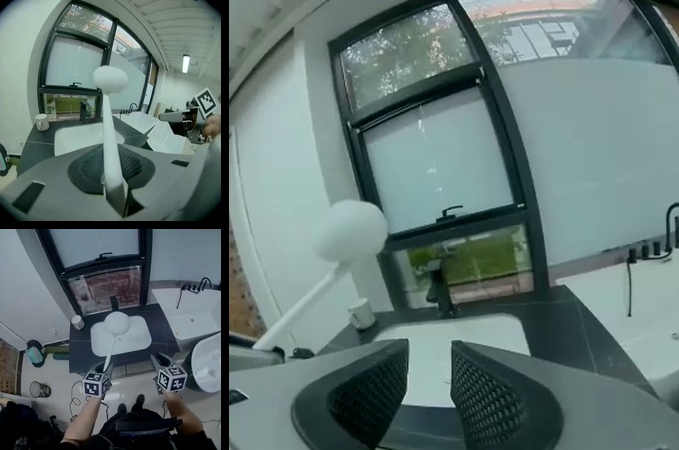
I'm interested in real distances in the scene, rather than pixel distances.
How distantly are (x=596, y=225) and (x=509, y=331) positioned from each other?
1130 millimetres

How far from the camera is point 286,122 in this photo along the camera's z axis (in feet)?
3.062

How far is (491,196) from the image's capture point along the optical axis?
1254 mm

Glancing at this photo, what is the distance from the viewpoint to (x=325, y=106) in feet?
3.439

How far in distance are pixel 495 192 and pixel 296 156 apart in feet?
4.253

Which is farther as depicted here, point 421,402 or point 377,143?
point 377,143

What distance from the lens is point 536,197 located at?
3.768 ft

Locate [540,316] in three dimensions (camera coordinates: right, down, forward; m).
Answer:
(0.271, 0.273, 0.528)

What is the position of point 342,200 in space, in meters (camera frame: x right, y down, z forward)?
(-0.680, -0.165, 1.057)

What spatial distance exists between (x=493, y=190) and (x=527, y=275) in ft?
2.098

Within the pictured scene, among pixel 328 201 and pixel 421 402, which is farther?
pixel 328 201

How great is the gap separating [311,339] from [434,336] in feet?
4.575

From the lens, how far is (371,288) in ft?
3.644

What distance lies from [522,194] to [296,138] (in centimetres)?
146.9

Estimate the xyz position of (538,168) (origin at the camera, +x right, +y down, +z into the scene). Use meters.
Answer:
(0.547, -0.369, 1.206)

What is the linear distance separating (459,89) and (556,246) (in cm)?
123.0

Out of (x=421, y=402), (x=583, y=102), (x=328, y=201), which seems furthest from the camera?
(x=583, y=102)

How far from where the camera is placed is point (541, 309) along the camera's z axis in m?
0.564

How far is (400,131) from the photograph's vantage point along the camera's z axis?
49.71 inches

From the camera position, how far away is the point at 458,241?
4.334 ft

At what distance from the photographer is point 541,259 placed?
1.186 meters

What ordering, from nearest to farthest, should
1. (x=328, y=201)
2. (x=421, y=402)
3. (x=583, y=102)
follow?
(x=421, y=402)
(x=328, y=201)
(x=583, y=102)
